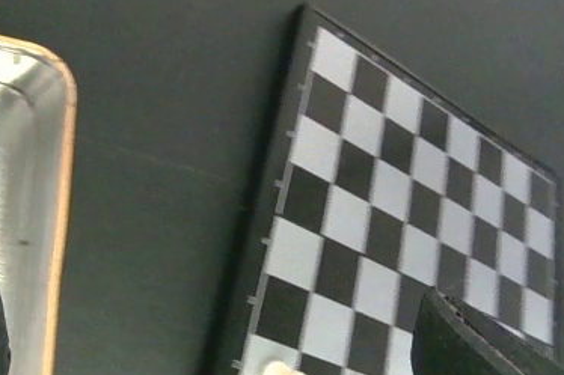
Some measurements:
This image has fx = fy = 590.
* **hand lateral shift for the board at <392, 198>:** Right: 111 mm.
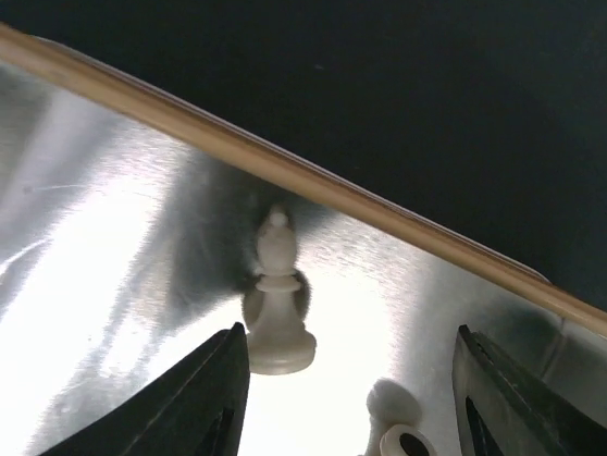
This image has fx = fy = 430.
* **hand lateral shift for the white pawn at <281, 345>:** Left: 18 mm.
